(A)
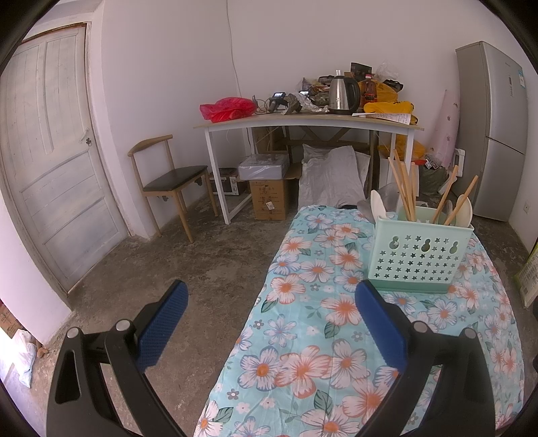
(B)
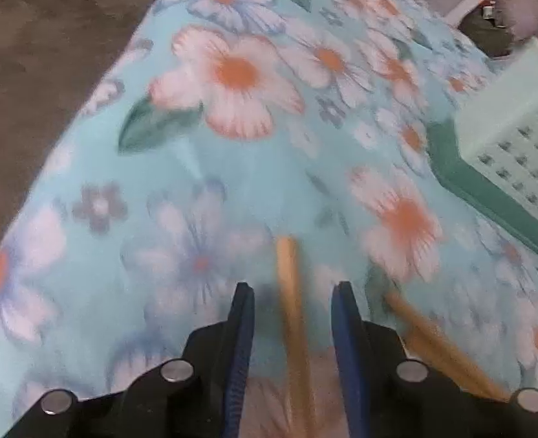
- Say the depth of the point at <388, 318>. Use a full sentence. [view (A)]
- The point at <388, 318> appears at a camera distance of 7 centimetres.
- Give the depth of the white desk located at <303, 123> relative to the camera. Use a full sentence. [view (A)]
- Along the camera's viewing axis, the white desk located at <303, 123> is 87 centimetres out.
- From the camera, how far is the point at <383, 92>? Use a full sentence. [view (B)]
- The camera's distance to the point at <383, 92> comes out to 23 centimetres.
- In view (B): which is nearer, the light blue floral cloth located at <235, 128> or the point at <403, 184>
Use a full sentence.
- Between the point at <403, 184> and the light blue floral cloth located at <235, 128>, the nearer to the camera turns out to be the light blue floral cloth located at <235, 128>.
